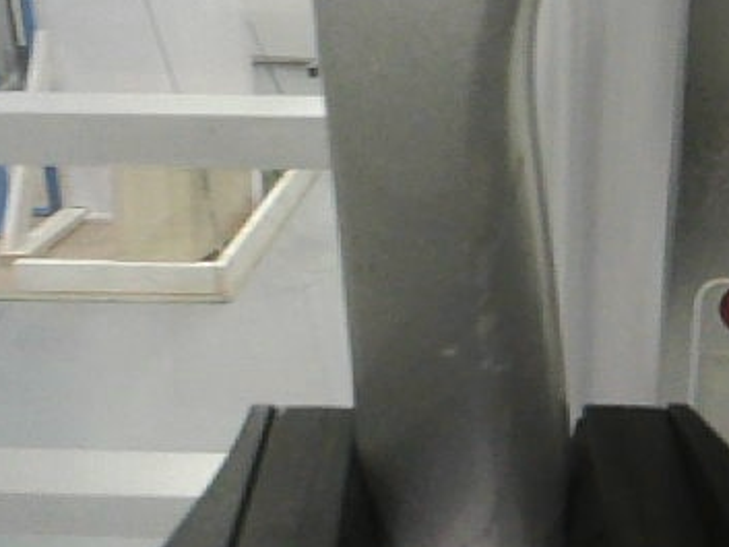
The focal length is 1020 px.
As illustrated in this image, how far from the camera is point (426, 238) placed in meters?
0.091

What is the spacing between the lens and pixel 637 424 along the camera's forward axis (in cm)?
10.1

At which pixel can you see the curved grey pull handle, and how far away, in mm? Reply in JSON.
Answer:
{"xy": [440, 157], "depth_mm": 88}

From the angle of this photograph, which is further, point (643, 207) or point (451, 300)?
point (643, 207)

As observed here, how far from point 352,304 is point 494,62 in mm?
27

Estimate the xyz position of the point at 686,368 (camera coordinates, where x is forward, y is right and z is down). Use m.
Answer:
(0.218, 0.070, 0.021)

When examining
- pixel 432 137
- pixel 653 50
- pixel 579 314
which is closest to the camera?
pixel 432 137

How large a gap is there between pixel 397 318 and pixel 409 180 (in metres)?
0.013

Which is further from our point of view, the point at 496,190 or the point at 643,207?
the point at 643,207

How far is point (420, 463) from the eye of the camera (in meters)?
0.099

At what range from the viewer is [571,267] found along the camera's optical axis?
0.749ft

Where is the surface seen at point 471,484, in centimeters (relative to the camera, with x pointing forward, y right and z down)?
(9.9, 1.0, 2.0)

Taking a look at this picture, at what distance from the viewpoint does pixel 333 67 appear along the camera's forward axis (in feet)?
0.283

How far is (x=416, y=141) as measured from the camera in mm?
87

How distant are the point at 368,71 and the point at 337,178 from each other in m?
0.011

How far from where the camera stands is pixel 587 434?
0.329 ft

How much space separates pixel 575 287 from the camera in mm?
228
